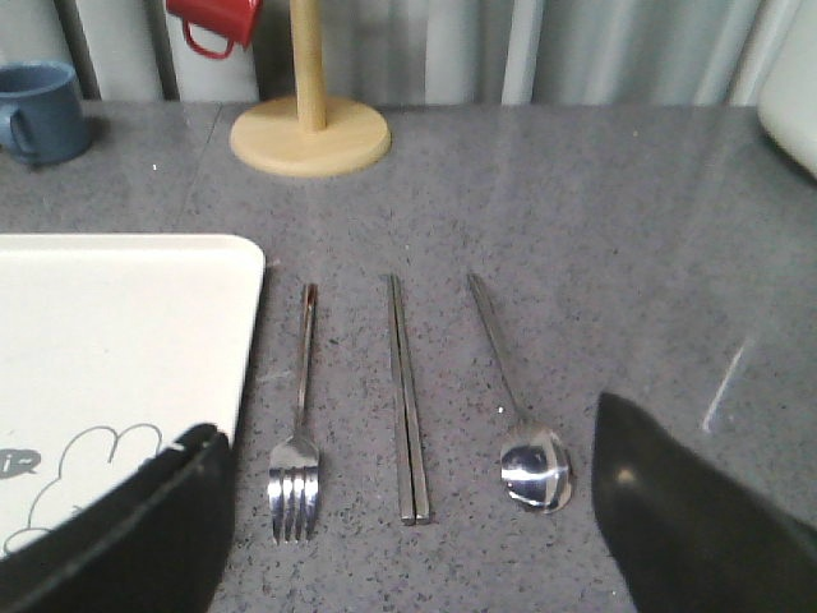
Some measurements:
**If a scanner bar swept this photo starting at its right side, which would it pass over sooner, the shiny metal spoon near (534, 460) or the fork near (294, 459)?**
the shiny metal spoon

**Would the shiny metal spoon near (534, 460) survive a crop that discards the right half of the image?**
no

